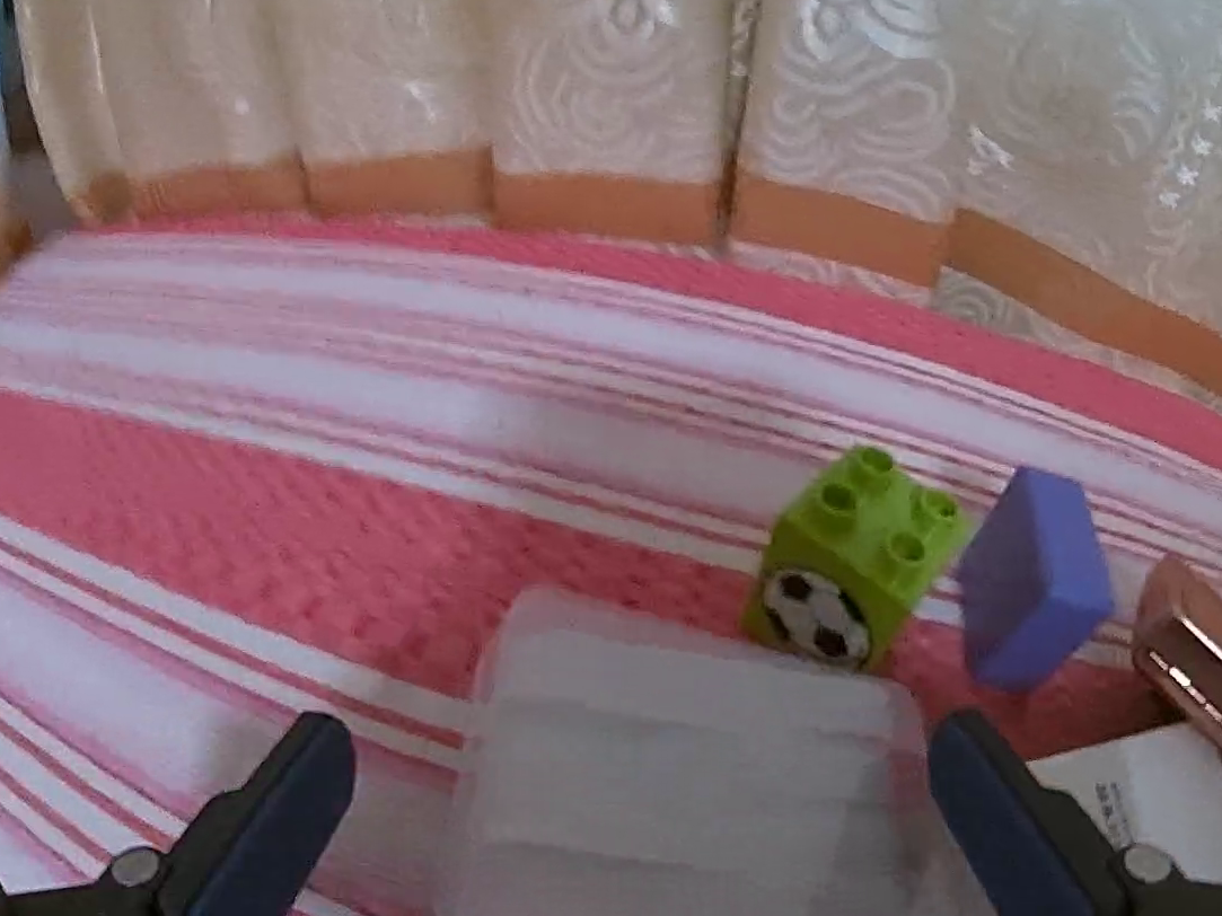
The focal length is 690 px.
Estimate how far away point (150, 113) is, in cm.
23.1
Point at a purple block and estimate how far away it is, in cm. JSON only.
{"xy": [1030, 567], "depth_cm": 13.1}
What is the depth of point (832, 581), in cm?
12.7
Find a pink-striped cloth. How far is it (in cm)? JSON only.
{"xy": [203, 486], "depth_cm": 16.7}
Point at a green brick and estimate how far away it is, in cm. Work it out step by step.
Location: (861, 527)
Edge pixels: (781, 518), (913, 610)
Size in the image = √((913 − 781)² + (610 − 518)²) = 161 px
Physical size ≈ 3.0 cm
Depth = focal length × physical size ÷ size in the image = 690 × 3.0 ÷ 161 = 12.9 cm
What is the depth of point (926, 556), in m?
0.120
